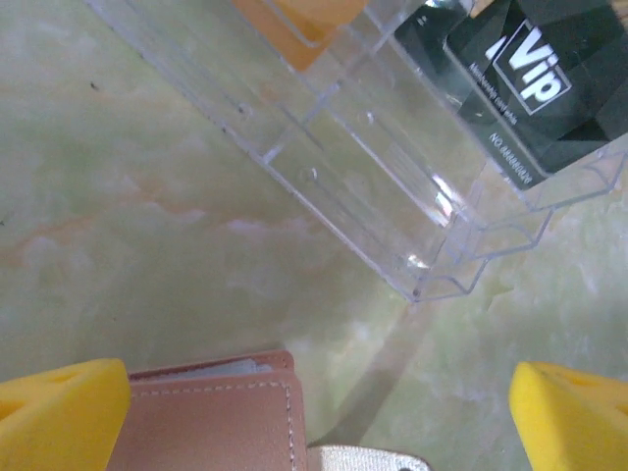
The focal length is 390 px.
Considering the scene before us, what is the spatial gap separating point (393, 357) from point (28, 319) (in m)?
0.143

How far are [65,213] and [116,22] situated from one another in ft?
0.238

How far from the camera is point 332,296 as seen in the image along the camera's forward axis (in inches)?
6.61

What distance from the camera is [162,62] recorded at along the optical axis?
5.72 inches

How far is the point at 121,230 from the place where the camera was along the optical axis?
13.2 centimetres

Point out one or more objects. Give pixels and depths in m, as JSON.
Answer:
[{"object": "black card", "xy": [535, 83], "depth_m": 0.138}]

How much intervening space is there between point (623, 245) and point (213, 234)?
314 mm

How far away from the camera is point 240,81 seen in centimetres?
16.0

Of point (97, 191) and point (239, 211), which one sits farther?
point (239, 211)

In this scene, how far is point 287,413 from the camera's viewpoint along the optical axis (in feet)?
0.473

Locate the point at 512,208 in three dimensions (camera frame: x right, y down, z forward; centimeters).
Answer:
(12.2, -1.6, 23.5)

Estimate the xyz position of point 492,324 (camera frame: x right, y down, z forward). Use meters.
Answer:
(0.099, 0.050, 0.214)

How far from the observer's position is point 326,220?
0.171 meters

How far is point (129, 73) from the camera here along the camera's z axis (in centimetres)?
14.0

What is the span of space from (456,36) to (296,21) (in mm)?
56

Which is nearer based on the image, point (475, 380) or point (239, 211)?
point (239, 211)

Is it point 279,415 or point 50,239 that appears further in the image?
point 279,415

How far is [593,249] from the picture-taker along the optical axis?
0.273 metres
